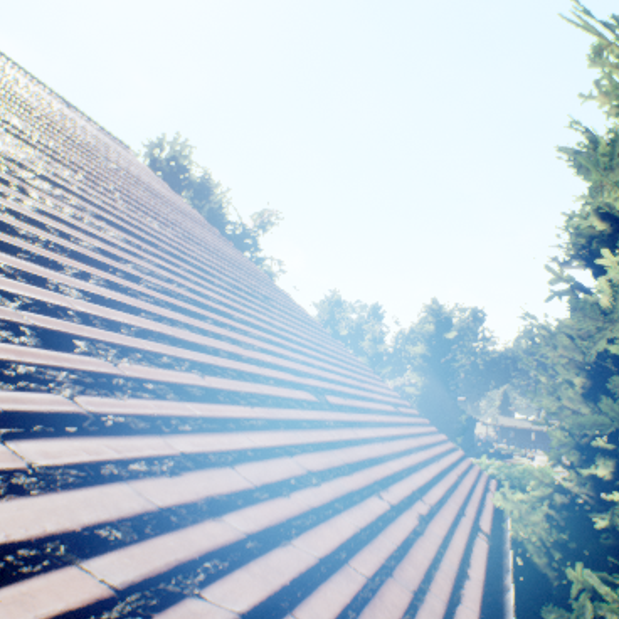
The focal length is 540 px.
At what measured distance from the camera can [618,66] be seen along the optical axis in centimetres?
268

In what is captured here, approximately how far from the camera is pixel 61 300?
7.64ft

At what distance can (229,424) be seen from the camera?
261 cm

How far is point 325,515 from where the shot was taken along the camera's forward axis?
261 cm

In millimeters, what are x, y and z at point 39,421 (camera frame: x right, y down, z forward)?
(-759, 315, 1596)

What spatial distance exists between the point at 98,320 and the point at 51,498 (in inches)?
46.0

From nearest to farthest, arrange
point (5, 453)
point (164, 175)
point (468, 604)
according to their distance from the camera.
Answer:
point (5, 453), point (468, 604), point (164, 175)

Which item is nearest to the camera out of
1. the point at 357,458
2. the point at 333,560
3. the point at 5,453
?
the point at 5,453

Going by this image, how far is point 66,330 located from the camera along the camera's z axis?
2.15 m

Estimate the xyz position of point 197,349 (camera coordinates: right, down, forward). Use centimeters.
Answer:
(-63, 22, 315)

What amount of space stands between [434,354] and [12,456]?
2050 inches

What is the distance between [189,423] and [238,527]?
534mm

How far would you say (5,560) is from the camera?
3.81ft

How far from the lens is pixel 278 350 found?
4768 millimetres

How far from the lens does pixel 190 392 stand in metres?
2.57

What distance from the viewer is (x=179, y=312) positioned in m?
3.45

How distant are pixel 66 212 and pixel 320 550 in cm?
243

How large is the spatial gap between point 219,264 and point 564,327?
17.4 ft

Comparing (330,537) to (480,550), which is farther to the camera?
(480,550)

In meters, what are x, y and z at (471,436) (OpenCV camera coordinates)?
(22.24, 17.19, 72.19)

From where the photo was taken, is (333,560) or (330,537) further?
(330,537)

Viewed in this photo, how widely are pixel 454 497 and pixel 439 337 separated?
158 feet
